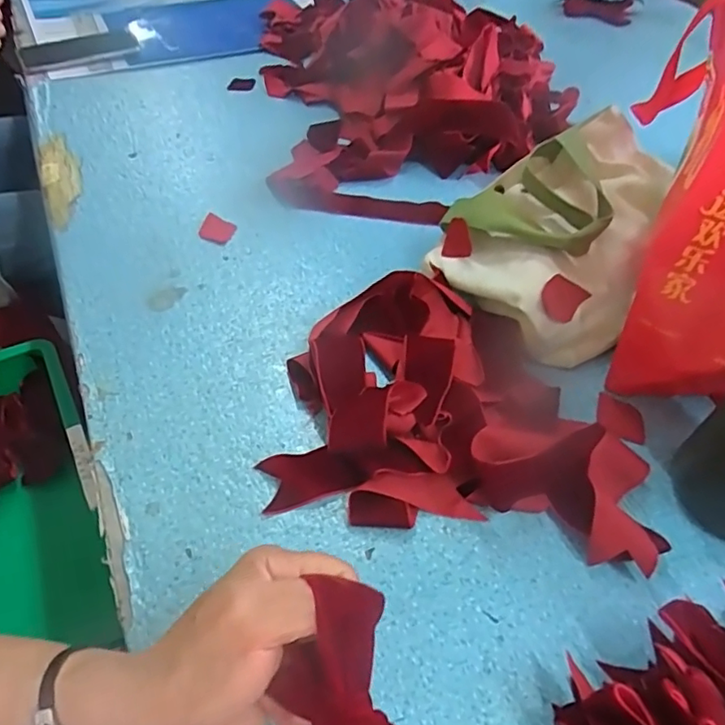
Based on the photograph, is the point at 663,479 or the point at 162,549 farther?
the point at 663,479

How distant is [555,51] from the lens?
996 millimetres

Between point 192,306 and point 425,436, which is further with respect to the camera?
point 192,306

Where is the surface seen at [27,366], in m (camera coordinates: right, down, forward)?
(-0.397, 0.004, 0.655)

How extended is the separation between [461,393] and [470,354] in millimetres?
59

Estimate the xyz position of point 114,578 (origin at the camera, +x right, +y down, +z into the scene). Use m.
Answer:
(-0.147, 0.127, 0.330)

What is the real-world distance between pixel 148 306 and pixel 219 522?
21.4cm

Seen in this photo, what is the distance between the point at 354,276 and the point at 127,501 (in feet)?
0.918

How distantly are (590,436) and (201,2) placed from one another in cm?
100.4

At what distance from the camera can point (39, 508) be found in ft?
1.988

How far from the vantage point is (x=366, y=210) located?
0.630 meters

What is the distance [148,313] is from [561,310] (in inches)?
13.22

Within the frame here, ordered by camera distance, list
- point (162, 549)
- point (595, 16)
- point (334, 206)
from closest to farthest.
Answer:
point (162, 549), point (334, 206), point (595, 16)

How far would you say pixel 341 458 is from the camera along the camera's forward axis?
1.269 ft

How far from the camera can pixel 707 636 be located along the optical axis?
29.5cm

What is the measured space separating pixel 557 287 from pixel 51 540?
0.556 metres

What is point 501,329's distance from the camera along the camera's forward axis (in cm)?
46.7

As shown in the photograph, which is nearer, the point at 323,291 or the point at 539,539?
the point at 539,539

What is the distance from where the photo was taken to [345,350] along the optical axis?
428mm

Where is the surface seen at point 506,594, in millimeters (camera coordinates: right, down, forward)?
(87, 140, 349)

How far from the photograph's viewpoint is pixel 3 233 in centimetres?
76.7

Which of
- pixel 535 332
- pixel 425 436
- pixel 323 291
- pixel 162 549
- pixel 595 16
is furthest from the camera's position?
pixel 595 16

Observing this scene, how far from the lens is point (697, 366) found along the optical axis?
1.298ft
